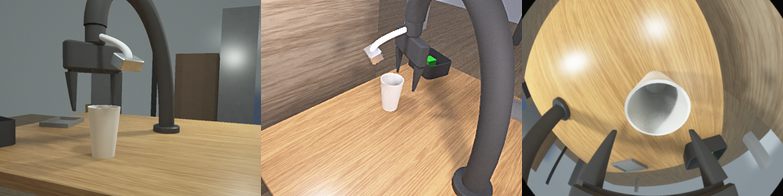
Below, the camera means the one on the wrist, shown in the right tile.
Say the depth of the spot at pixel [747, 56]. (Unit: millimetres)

Around 283 mm

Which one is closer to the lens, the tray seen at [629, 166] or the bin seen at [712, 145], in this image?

The bin

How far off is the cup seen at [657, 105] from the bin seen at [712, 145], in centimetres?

Around 25.7 cm

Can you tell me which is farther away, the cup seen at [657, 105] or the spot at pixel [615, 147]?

The spot at pixel [615, 147]

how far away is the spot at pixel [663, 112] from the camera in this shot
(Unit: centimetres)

Around 14.4 cm

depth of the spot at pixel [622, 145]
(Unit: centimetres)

Around 29.3 cm

